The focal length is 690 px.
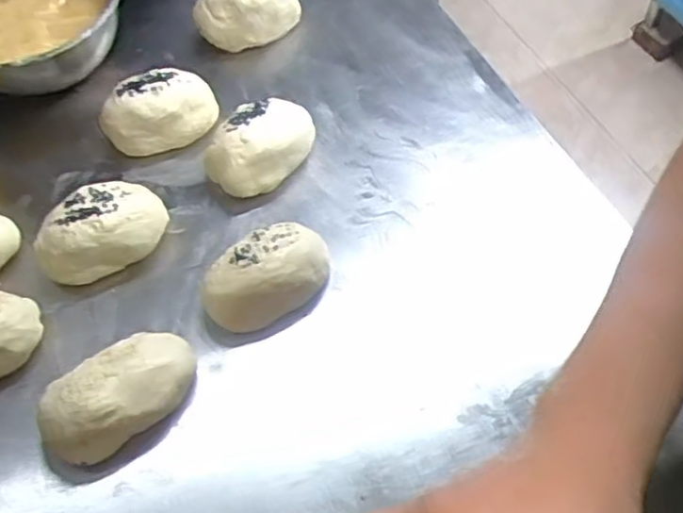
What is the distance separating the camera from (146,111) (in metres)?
0.536

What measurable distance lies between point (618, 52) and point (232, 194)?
1562 mm

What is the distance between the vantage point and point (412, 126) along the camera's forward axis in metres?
0.567

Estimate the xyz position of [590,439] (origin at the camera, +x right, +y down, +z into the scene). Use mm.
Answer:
(98, 73, 275)

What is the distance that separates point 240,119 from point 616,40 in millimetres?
1597

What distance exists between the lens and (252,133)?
512 millimetres

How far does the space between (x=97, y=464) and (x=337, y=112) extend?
0.323 meters

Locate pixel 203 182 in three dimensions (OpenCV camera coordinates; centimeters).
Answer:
(-10.7, -5.8, 54.0)

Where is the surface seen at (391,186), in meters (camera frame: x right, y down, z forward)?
(0.041, -0.058, 0.569)

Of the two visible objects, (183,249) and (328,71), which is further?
(328,71)

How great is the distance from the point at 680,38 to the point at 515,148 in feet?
4.678

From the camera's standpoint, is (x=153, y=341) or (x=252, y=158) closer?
(x=153, y=341)

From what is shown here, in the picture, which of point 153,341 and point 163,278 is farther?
point 163,278

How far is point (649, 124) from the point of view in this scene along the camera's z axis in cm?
173.1

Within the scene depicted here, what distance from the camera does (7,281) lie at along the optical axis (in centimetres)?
52.1

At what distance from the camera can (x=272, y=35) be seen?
2.029 feet

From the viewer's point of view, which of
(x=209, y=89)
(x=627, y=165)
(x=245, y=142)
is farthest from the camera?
(x=627, y=165)

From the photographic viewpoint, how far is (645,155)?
67.51 inches

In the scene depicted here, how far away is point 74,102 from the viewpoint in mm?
644

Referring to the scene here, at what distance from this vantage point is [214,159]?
0.525m

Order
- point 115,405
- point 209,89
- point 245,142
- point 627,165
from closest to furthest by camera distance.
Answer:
point 115,405, point 245,142, point 209,89, point 627,165

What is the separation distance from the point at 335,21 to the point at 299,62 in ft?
0.197

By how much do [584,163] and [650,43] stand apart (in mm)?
370
